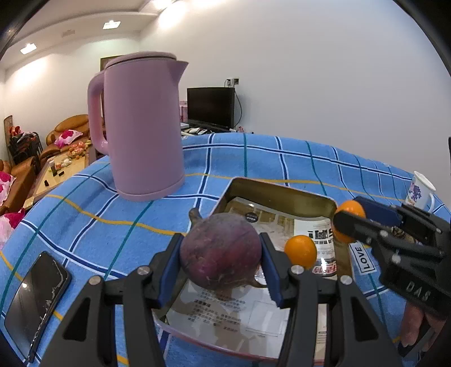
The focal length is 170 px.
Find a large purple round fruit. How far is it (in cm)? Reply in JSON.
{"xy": [221, 250], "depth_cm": 8.4}
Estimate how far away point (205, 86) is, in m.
1.846
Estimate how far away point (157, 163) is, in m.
0.244
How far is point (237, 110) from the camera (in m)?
1.685
